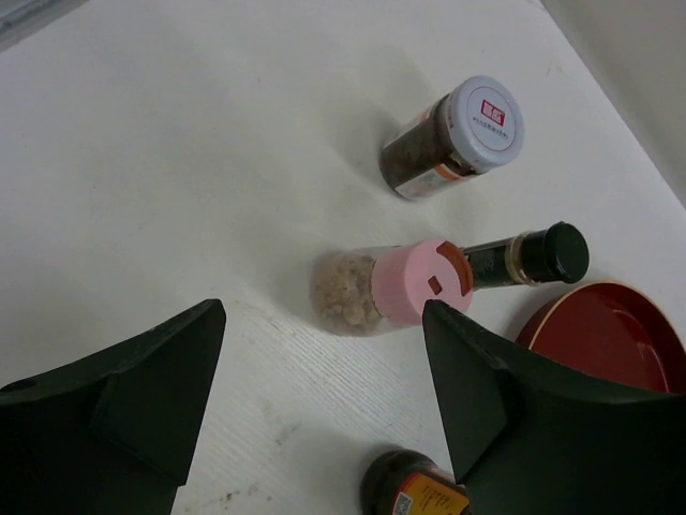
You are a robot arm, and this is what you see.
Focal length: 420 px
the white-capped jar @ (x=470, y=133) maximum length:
10.5 centimeters
